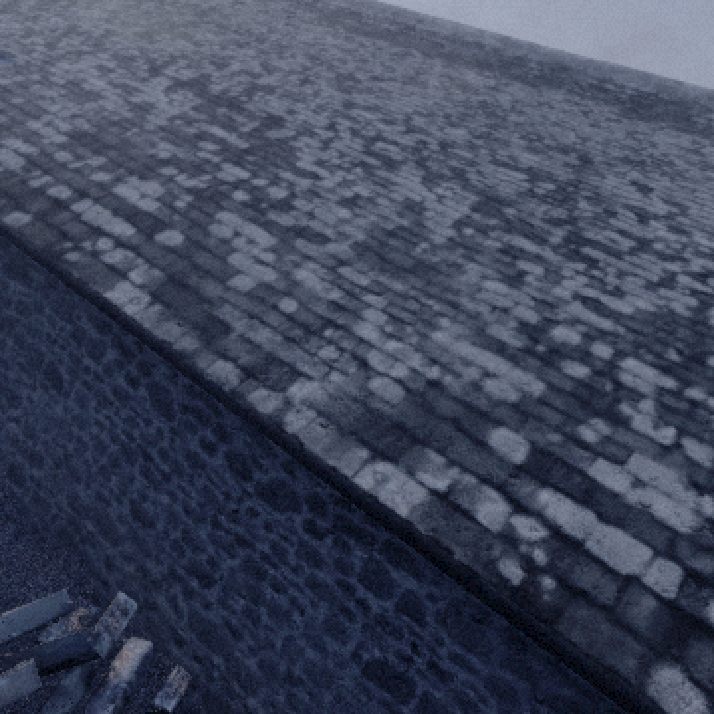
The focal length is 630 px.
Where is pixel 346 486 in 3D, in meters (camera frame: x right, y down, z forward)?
(-0.08, 0.98, 5.14)

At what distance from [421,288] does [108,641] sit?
14.2ft

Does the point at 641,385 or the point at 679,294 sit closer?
the point at 641,385

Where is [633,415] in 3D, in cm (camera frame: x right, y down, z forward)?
(238, 47, 548)

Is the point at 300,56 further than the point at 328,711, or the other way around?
the point at 300,56

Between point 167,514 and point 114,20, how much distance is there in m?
10.7

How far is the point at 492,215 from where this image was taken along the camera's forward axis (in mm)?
7709

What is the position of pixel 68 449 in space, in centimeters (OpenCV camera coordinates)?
(-308, 93, 702)

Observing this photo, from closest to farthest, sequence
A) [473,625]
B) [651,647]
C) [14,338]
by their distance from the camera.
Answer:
[651,647]
[473,625]
[14,338]

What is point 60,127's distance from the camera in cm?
914

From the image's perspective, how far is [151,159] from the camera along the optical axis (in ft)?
27.8

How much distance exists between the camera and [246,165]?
843cm

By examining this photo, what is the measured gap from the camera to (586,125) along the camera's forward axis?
951 centimetres

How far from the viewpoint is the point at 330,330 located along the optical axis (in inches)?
247

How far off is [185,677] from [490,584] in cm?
311

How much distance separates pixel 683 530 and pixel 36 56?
12.2 meters

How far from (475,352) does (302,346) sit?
164cm

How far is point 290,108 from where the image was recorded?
969 centimetres

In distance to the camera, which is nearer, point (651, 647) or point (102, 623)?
point (651, 647)

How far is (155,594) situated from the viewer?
6.31 metres

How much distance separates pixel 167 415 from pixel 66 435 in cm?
148

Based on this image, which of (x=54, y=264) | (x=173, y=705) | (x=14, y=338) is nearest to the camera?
(x=173, y=705)

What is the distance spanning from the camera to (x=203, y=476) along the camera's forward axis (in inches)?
240
